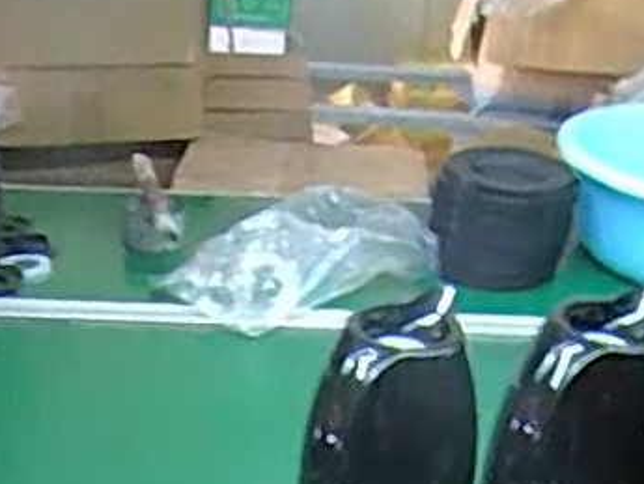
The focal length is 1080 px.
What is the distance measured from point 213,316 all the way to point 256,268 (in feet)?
0.254

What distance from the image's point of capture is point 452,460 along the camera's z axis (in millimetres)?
792

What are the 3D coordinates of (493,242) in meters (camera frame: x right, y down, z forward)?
(0.194, 0.003, 1.274)

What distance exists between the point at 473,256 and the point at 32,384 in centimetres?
53.3

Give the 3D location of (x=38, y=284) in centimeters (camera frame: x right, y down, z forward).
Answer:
(-31.4, 4.6, 117.5)

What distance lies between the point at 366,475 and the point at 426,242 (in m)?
0.508

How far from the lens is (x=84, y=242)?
49.17 inches

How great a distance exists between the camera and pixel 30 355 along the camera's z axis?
3.476 ft

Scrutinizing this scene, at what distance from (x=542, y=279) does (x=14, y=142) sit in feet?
3.172

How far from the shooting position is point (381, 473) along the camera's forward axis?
0.773 metres

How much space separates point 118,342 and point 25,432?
0.558 feet

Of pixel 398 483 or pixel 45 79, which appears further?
pixel 45 79

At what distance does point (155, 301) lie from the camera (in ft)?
3.833

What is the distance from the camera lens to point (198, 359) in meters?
1.075

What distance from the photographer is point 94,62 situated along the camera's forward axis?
1.741 meters

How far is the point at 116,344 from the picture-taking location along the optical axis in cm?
110.4

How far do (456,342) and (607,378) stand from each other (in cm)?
10.7

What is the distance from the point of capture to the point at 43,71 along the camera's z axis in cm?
176.2

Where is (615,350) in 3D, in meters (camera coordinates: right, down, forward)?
(0.194, 0.074, 0.742)
